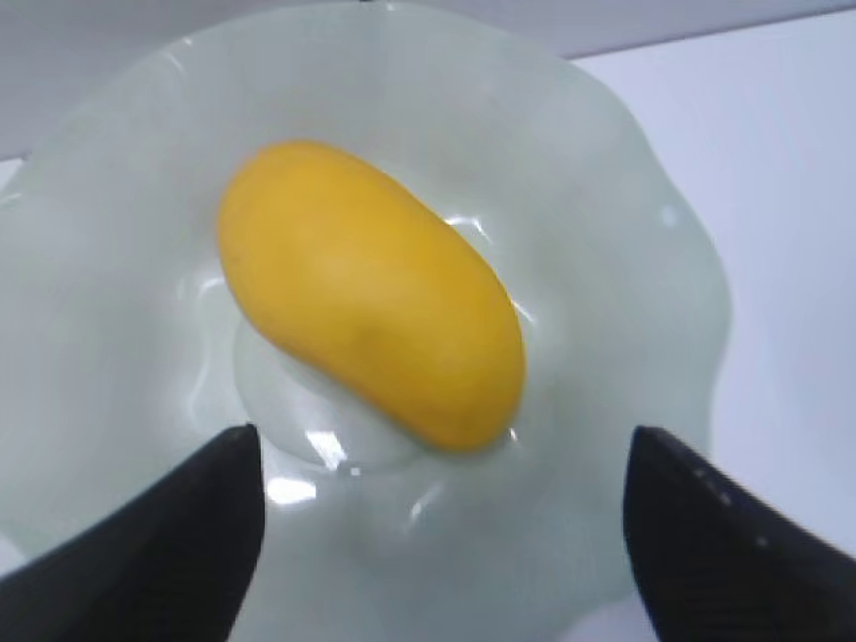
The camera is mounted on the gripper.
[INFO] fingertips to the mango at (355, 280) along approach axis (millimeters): 72
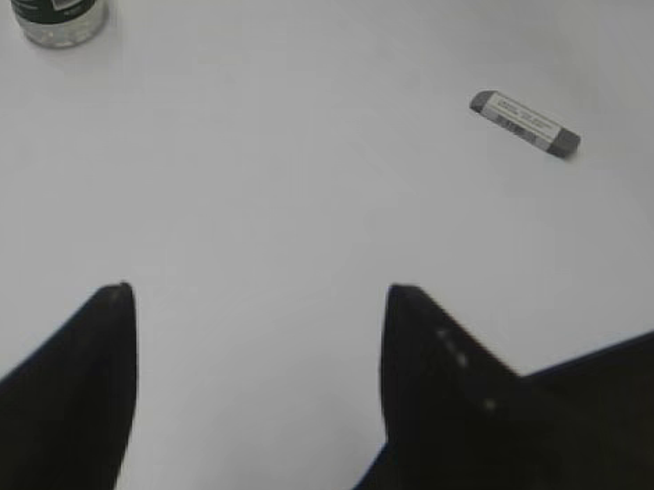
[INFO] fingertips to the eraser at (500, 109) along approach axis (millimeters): 303
